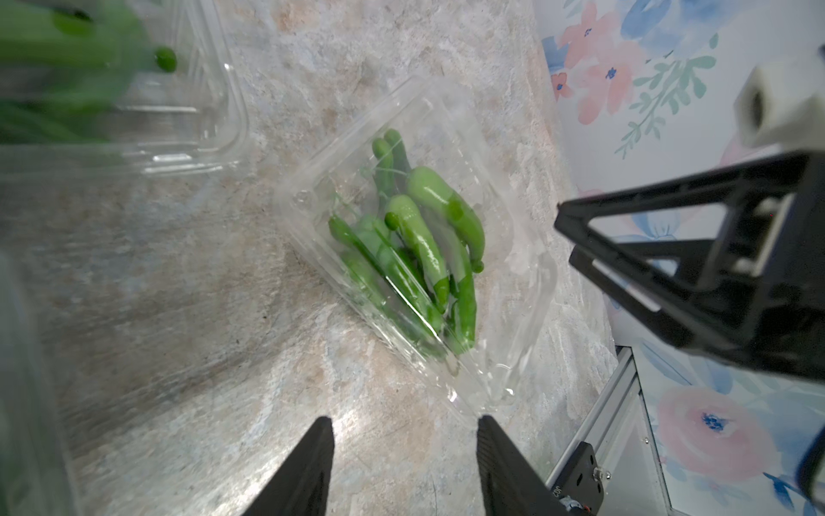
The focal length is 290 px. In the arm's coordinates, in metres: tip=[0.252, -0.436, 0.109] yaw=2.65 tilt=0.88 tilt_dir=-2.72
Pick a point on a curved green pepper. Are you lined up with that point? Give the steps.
Curved green pepper: pixel (428, 188)
Going straight down, the gripper lands at: (311, 380)
Error right in the image ~ 0.054 m
Error up in the image ~ 0.109 m
Image right, in the arm's axes = (cos(yaw), sin(yaw)) = (cos(2.65), sin(2.65)) = (-0.882, 0.472)
Image up, in the arm's axes = (-sin(yaw), cos(yaw)) = (-0.472, -0.882)
Move = error right * image right + error up * image up = 0.054 * (-0.882, 0.472) + 0.109 * (-0.472, -0.882) = (-0.099, -0.071) m
Goal = tip + move = (0.252, -0.436) + (-0.099, -0.071) = (0.153, -0.507) m
Distance to move = sqrt((-0.099)**2 + (-0.071)**2) = 0.122 m
Lined up (within 0.02 m)? 0.122 >= 0.02, so no
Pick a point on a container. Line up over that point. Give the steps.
Container: pixel (522, 255)
Going straight down, the gripper lands at: (311, 380)
Error right in the image ~ 0.223 m
Error up in the image ~ 0.097 m
Image right, in the arm's axes = (cos(yaw), sin(yaw)) = (cos(2.65), sin(2.65)) = (-0.882, 0.472)
Image up, in the arm's axes = (-sin(yaw), cos(yaw)) = (-0.472, -0.882)
Move = error right * image right + error up * image up = 0.223 * (-0.882, 0.472) + 0.097 * (-0.472, -0.882) = (-0.242, 0.020) m
Goal = tip + move = (0.252, -0.436) + (-0.242, 0.020) = (0.010, -0.416) m
Distance to move = sqrt((-0.242)**2 + 0.020**2) = 0.243 m
Lined up to begin with (within 0.02 m)? 0.243 >= 0.02, so no
